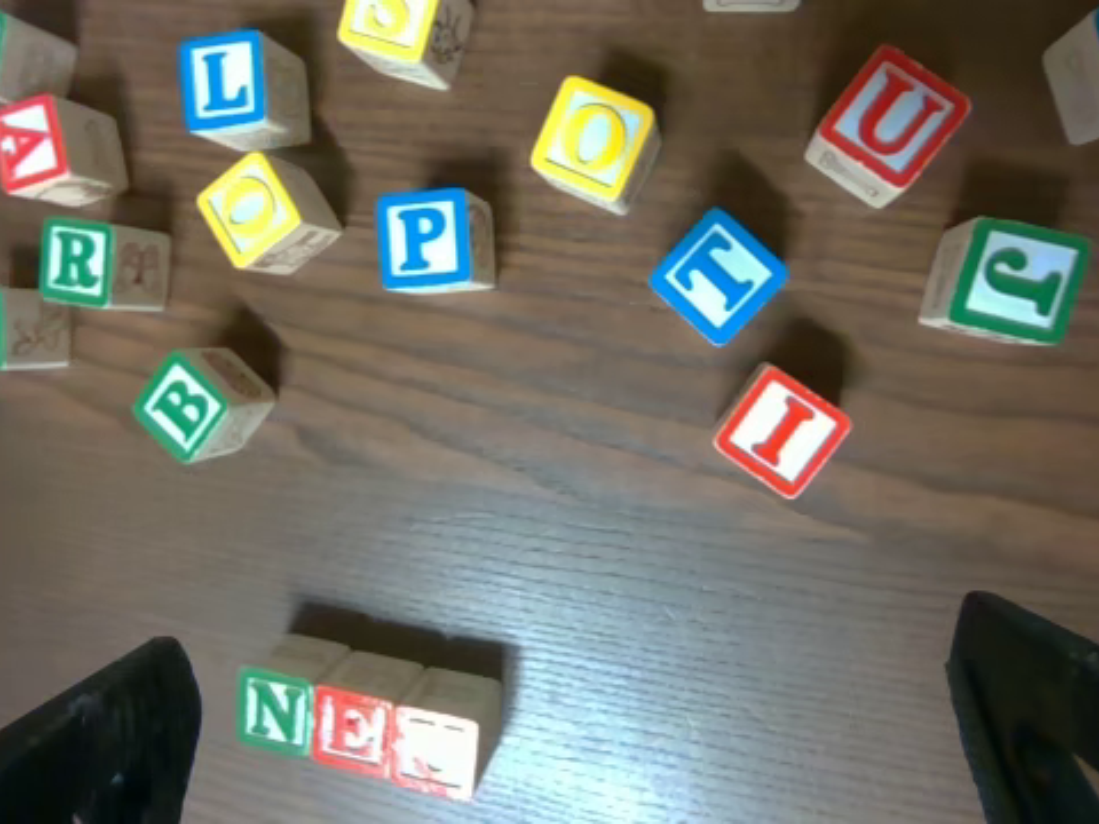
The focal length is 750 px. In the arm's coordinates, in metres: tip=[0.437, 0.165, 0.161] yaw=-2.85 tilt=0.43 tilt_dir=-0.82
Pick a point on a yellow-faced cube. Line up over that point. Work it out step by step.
Yellow-faced cube: at (594, 156)
Where the gripper would land: (649, 489)
Gap right in the picture: about -0.015 m
Gap up in the picture: about 0.105 m
Picture right, in the arm's axes = (cos(yaw), sin(yaw)) = (cos(-2.85), sin(-2.85)) = (-0.958, -0.287)
Picture up, in the arm's axes = (-sin(yaw), cos(yaw)) = (0.287, -0.958)
Move = gap right * picture right + gap up * picture up = -0.015 * (-0.958, -0.287) + 0.105 * (0.287, -0.958) = (0.045, -0.096) m
New position = tip + move = (0.437, 0.165) + (0.045, -0.096) = (0.482, 0.069) m
Distance to move = sqrt(0.045^2 + (-0.096)^2) = 0.106 m
Lined up before moving (within 0.02 m)? 0.106 >= 0.02, so no
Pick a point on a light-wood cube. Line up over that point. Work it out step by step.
Light-wood cube: at (406, 35)
Where the gripper would land: (649, 489)
Gap right in the picture: about -0.074 m
Gap up in the picture: about 0.144 m
Picture right, in the arm's axes = (cos(yaw), sin(yaw)) = (cos(-2.85), sin(-2.85)) = (-0.958, -0.287)
Picture up, in the arm's axes = (-sin(yaw), cos(yaw)) = (0.287, -0.958)
Move = gap right * picture right + gap up * picture up = -0.074 * (-0.958, -0.287) + 0.144 * (0.287, -0.958) = (0.112, -0.117) m
New position = tip + move = (0.437, 0.165) + (0.112, -0.117) = (0.549, 0.048) m
Distance to move = sqrt(0.112^2 + (-0.117)^2) = 0.162 m
Lined up before moving (within 0.02 m)? 0.162 >= 0.02, so no
